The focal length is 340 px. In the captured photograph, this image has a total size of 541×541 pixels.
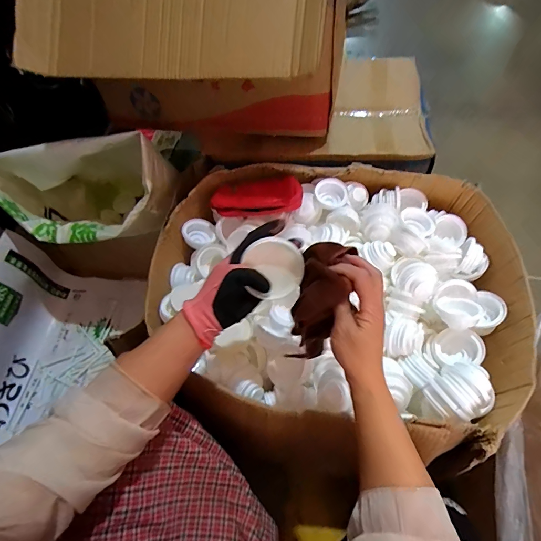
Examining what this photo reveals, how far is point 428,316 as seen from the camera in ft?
2.12

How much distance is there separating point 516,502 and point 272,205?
2.016 ft

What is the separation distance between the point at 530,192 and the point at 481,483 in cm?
103.0

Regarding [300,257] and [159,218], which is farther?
[159,218]

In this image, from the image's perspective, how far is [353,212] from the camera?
737mm

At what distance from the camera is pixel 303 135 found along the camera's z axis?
86.4 centimetres

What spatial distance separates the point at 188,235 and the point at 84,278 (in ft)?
1.54

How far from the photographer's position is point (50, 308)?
93.3 cm

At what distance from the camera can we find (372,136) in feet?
2.91

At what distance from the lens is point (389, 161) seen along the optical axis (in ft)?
2.64

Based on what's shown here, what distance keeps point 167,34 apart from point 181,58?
1.88 inches

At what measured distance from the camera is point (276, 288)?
451mm

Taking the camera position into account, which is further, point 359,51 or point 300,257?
point 359,51

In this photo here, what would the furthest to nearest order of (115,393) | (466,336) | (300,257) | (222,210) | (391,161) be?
(391,161) → (222,210) → (466,336) → (300,257) → (115,393)

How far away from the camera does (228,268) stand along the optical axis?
413mm

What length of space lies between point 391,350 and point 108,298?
0.80 metres

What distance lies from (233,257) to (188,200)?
0.34 m

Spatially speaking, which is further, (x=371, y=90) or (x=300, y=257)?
(x=371, y=90)

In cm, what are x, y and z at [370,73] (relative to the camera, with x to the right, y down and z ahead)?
(29.5, -58.4, 100.9)

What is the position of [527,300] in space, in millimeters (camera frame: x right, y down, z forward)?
(424, 49, 562)

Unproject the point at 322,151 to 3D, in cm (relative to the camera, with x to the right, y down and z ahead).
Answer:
(13.2, -30.1, 85.7)

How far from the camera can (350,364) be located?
0.36 meters

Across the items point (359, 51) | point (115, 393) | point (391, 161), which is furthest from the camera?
point (359, 51)
